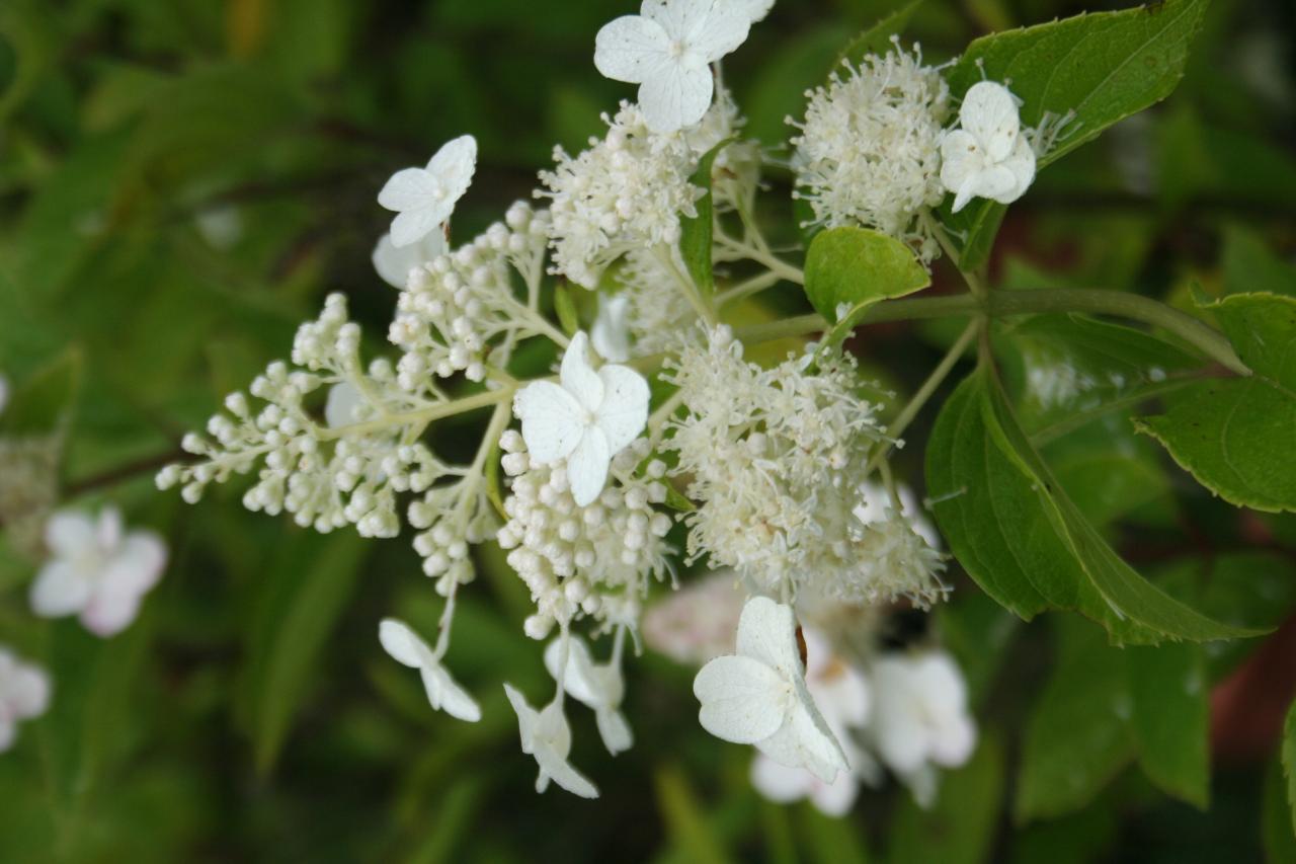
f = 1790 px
gripper aperture needed for the flower bud cluster at column 583, row 537, in meters? Format: JSON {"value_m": 0.034}
the depth at the flower bud cluster at column 583, row 537, in meters? Format: JSON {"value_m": 0.374}
Compute the depth of the glossy green leaf at column 1036, row 527 in camera coordinates. Use meters. Format: JSON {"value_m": 0.376}
